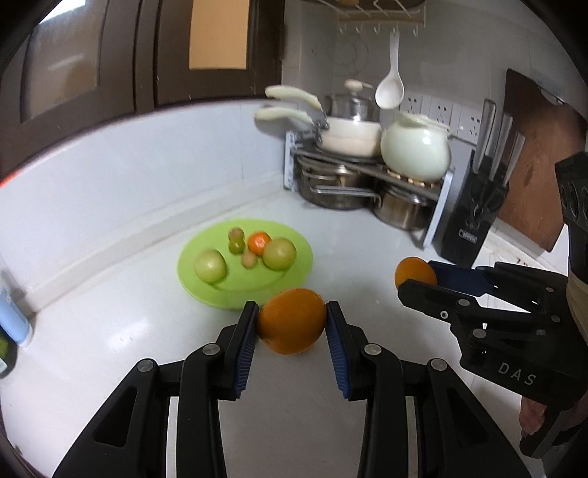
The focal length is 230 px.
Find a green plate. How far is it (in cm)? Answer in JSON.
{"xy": [258, 284], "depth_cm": 33.2}
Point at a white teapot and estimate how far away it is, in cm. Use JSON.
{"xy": [415, 143], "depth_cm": 33.8}
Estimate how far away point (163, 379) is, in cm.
6.5
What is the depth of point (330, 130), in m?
0.466
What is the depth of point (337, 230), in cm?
47.2
